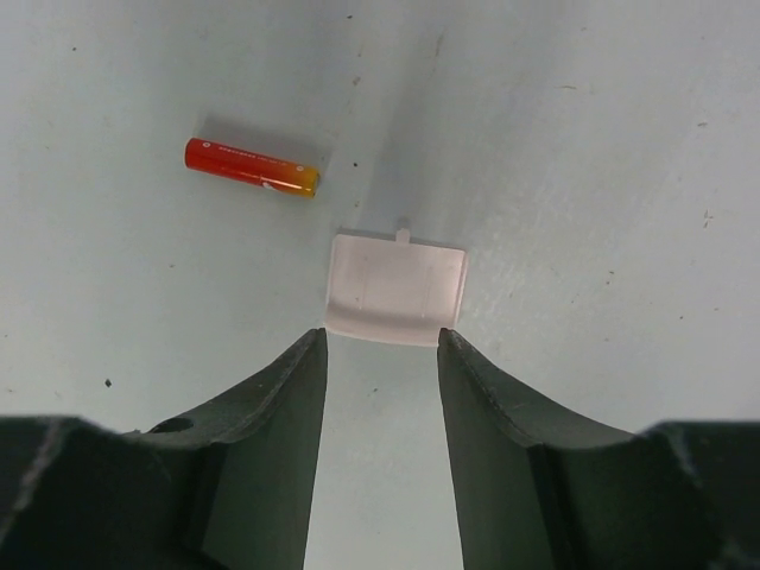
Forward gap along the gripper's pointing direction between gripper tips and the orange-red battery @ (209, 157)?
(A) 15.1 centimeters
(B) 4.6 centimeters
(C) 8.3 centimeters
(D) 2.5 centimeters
B
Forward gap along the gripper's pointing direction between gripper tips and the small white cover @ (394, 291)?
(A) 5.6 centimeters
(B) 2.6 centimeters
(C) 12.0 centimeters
B
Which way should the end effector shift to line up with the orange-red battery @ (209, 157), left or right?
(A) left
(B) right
A
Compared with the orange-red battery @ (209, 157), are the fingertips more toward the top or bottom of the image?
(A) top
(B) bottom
B
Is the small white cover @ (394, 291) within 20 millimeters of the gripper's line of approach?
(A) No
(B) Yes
B
